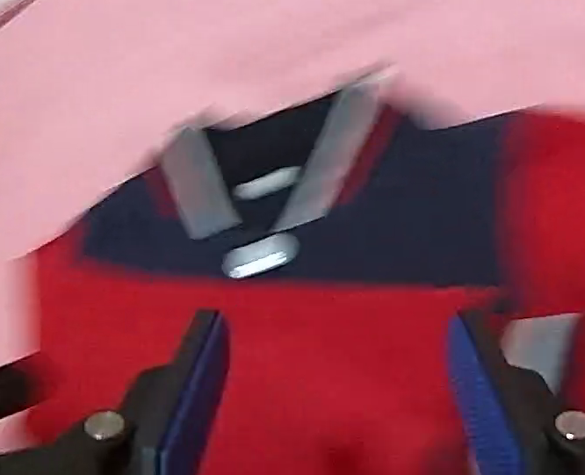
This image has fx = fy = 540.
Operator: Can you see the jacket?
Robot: yes
